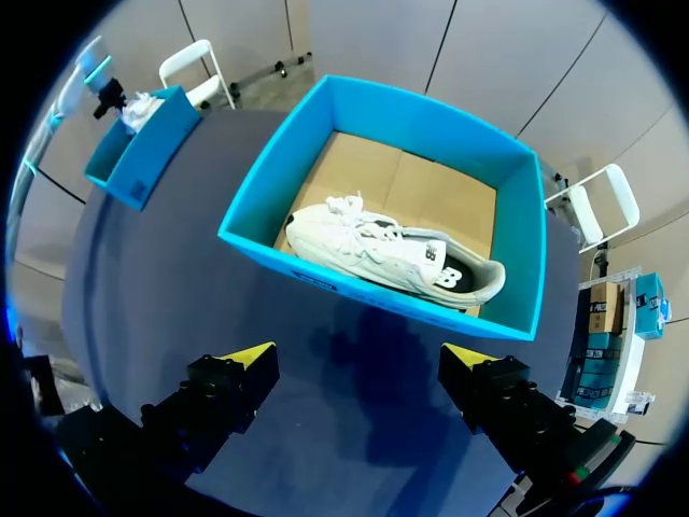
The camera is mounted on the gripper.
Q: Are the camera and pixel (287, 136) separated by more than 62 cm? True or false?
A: false
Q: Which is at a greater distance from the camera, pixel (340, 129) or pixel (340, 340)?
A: pixel (340, 129)
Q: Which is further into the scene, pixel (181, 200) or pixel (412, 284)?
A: pixel (181, 200)
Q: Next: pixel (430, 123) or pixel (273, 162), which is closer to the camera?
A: pixel (273, 162)
